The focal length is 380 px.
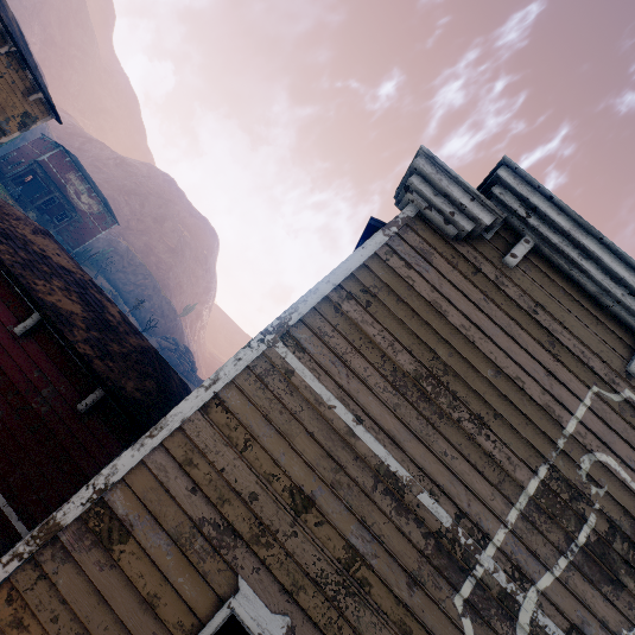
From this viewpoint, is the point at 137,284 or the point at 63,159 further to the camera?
the point at 137,284

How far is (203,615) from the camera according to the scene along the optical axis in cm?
320

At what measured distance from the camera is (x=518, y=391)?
4374mm

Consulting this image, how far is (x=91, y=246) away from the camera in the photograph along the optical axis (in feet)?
198

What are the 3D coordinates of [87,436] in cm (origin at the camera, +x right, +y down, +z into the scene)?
(-372, 192, 606)

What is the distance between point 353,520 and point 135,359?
5727 millimetres

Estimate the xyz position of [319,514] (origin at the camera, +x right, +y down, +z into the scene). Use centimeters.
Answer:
(2, 186, 361)

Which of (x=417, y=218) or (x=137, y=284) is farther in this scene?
(x=137, y=284)

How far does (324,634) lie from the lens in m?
3.30

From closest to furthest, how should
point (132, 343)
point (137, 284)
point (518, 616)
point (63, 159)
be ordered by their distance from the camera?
point (518, 616) < point (132, 343) < point (63, 159) < point (137, 284)

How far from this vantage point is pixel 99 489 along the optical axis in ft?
11.0

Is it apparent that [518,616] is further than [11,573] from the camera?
Yes

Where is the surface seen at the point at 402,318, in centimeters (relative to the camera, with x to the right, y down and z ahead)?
(99, 1, 443)

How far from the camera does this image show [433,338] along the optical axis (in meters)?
4.42

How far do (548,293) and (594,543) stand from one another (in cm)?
275

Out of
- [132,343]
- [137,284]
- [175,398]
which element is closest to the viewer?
[132,343]

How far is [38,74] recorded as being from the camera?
13.9 m

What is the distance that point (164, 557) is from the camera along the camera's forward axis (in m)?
3.29

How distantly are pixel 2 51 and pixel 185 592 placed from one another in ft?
55.6

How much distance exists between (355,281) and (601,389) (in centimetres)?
313

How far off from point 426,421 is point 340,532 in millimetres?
1401

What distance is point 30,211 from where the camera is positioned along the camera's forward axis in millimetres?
37841

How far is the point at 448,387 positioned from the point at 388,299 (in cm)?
118
